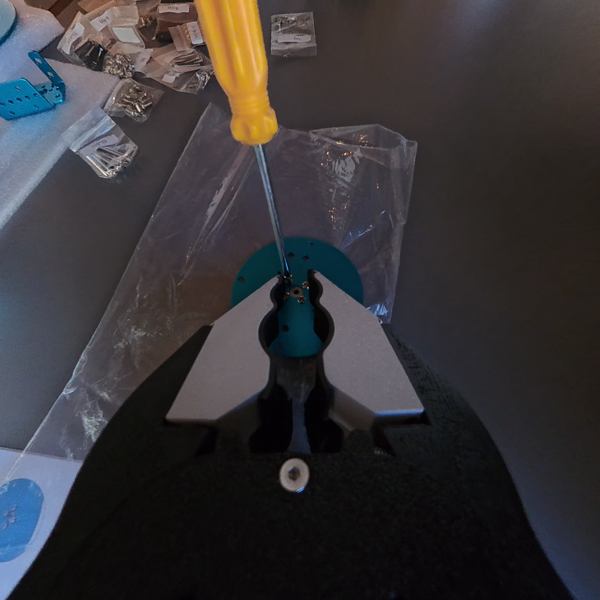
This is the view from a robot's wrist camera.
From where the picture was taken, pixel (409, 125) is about eight inches away.
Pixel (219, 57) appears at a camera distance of three inches.
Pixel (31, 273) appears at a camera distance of seven inches.
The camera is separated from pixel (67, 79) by nine inches.
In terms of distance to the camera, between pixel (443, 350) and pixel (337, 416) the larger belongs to pixel (443, 350).
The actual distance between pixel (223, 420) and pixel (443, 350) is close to five inches.
